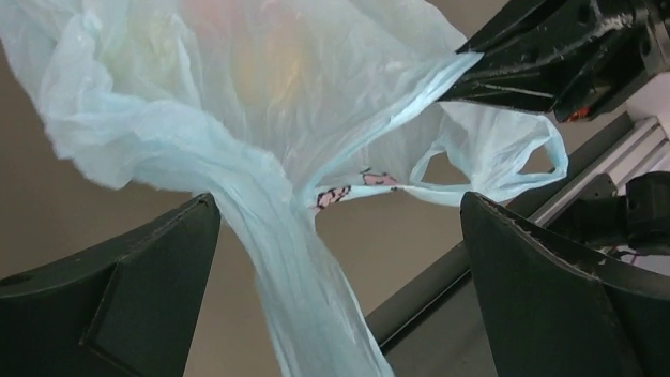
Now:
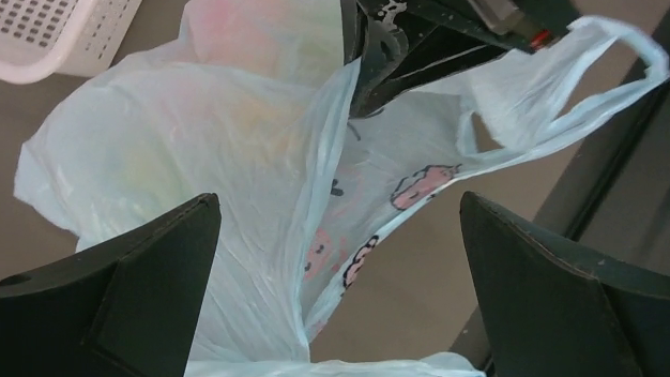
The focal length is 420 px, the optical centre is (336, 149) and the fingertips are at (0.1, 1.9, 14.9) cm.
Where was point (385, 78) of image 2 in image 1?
[481, 78]
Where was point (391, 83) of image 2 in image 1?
[472, 85]
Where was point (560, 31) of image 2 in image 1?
[594, 115]
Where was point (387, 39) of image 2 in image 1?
[552, 46]
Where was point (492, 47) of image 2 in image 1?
[551, 101]
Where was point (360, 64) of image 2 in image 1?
[481, 56]
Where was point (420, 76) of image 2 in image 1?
[487, 94]
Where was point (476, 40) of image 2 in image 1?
[560, 89]
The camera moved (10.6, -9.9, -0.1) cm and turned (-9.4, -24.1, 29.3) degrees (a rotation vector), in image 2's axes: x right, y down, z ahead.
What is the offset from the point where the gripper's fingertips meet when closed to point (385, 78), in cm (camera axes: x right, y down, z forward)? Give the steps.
Match in image 1: (481, 78)
Lens distortion: small
With the camera's turn undone = (481, 78) rotated by (9.4, 24.1, -29.3) degrees = (638, -162)
Disparity in x = 638 - 385 = 253 px
Pixels from centre = 638 - 336 = 302 px
Depth = (focal length * move right - pixels from centre * move ahead) / disparity = (420 * 10.6 - 302 * (-0.1)) / 253 = (4452 - (-30.2)) / 253 = 4482.2 / 253 = 17.7 cm
Right of the camera = (x - centre x) * depth / focal length = (385 - 336) * 17.7 / 420 = 2.1 cm
Down from the camera = (y - centre y) * depth / focal length = (78 - 149) * 17.7 / 420 = -3.0 cm
From the fingertips = (right, down, depth) - fingertips = (2.1, -3.0, 17.7) - (0.1, 1.9, 14.9) = (2.0, -4.9, 2.8) cm
Between the fingers? no
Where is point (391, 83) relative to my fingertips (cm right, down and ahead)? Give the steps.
Match in image 1: (472, 85)
Lens distortion: small
With the camera's turn undone = (472, 85) rotated by (9.4, 24.1, -29.3) degrees = (629, -145)
Disparity in x = 629 - 391 = 238 px
Pixels from centre = 629 - 336 = 293 px
Depth = (focal length * move right - pixels from centre * move ahead) / disparity = (420 * 10.6 - 293 * (-0.1)) / 238 = (4452 - (-29.3)) / 238 = 4481.3 / 238 = 18.8 cm
Right of the camera = (x - centre x) * depth / focal length = (391 - 336) * 18.8 / 420 = 2.5 cm
Down from the camera = (y - centre y) * depth / focal length = (83 - 149) * 18.8 / 420 = -3.0 cm
From the fingertips = (right, down, depth) - fingertips = (2.5, -3.0, 18.8) - (0.1, 1.9, 14.9) = (2.4, -4.9, 3.9) cm
Between the fingers? no
